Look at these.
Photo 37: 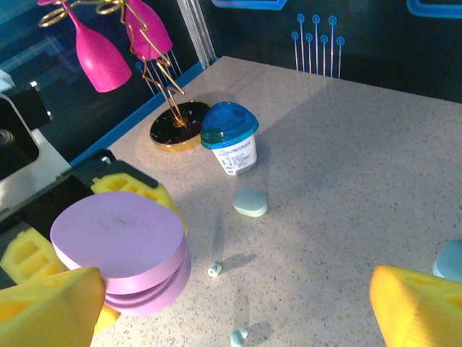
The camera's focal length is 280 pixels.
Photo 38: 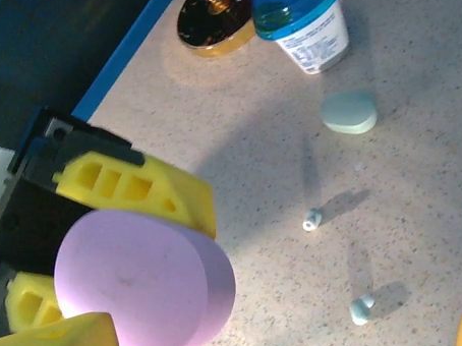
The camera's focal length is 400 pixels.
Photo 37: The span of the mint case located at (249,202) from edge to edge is 2.2 in.
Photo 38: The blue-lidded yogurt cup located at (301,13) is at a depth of 15.0 in.
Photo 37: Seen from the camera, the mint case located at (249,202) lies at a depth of 17.7 in.
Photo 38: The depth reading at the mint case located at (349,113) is 15.9 in.
